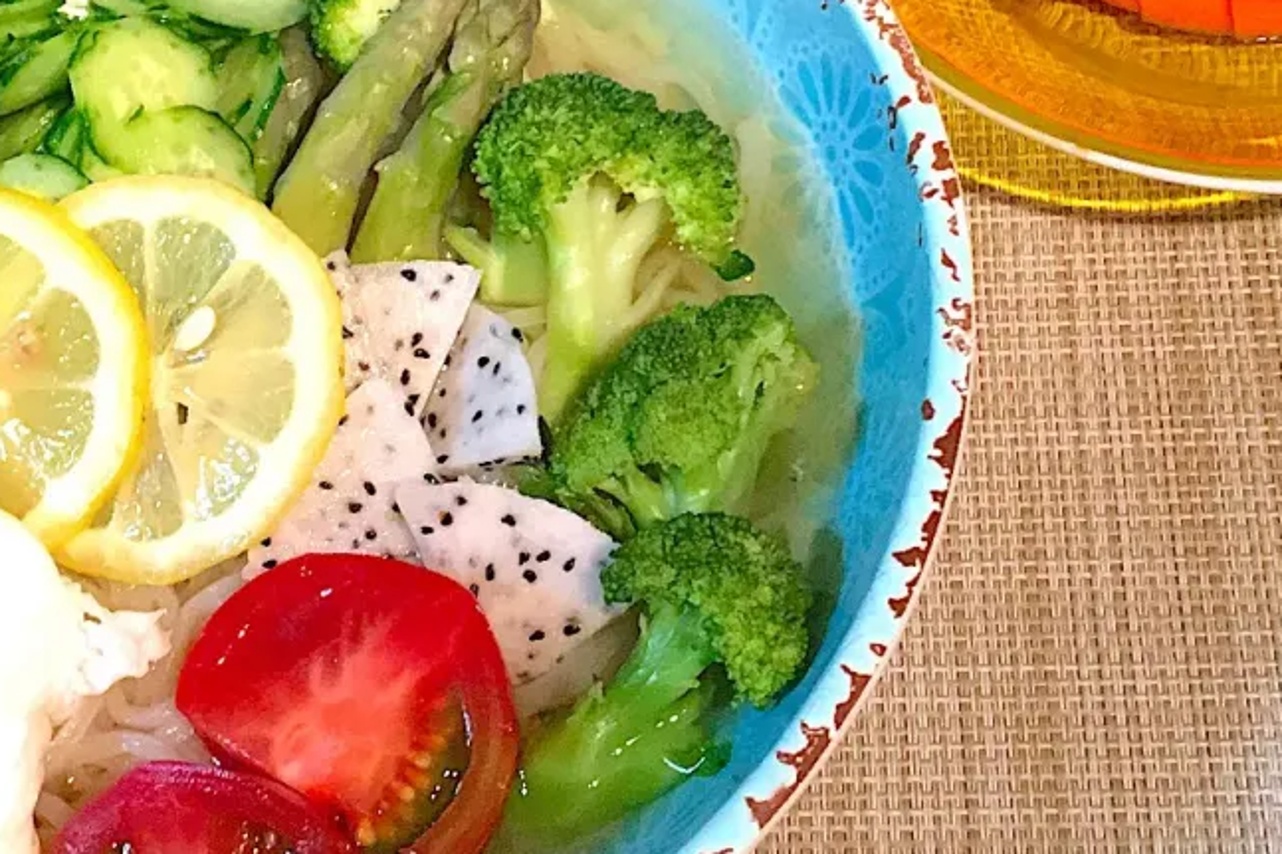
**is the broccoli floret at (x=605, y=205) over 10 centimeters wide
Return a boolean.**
False

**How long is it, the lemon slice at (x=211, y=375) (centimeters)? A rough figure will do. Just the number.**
6

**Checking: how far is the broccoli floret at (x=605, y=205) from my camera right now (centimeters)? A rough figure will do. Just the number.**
46

